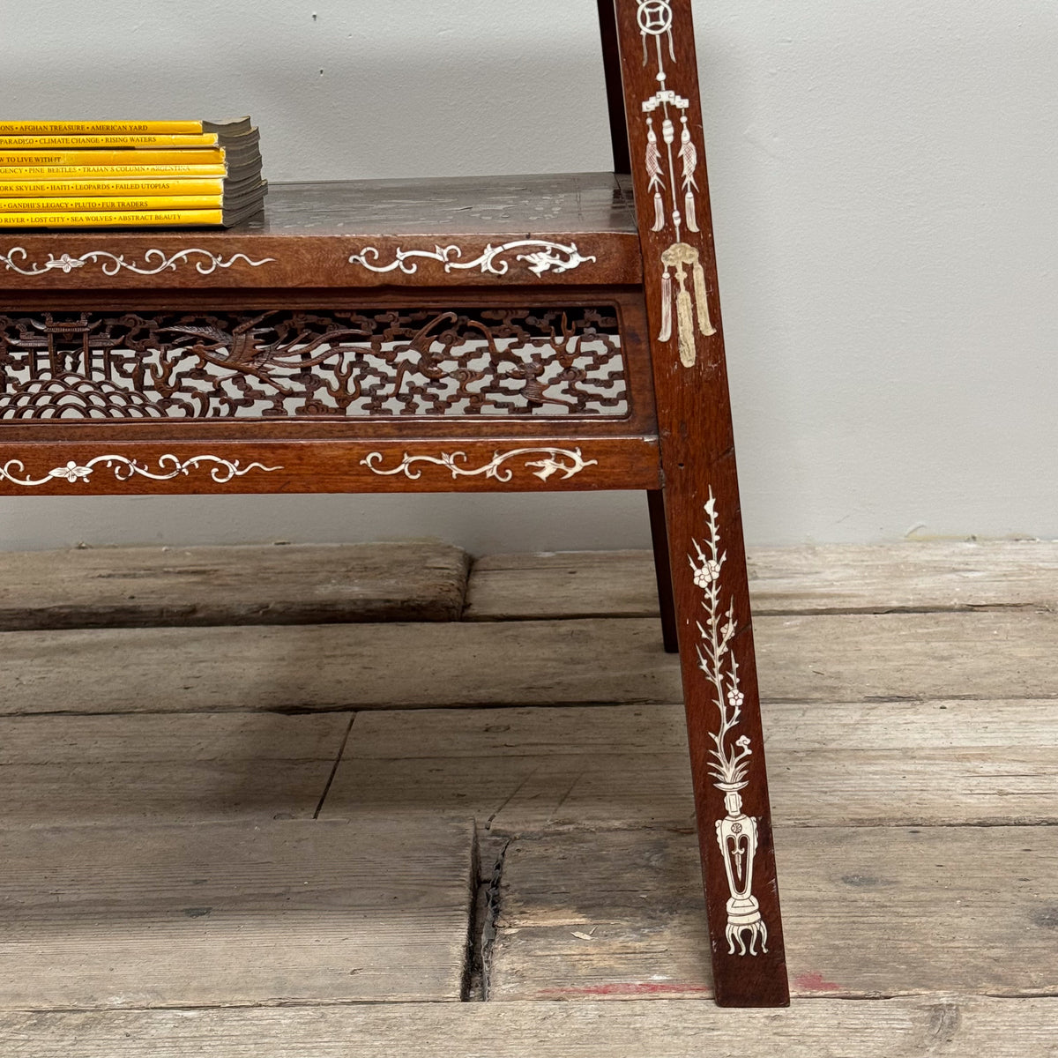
Judging true size, the larger of the carved bird motif at (257,350) and the white floral vine inlay at (723,749) is the white floral vine inlay.
The object referred to as the inlaid tassel ornament at (684,301) is roughly 64 millimetres long.
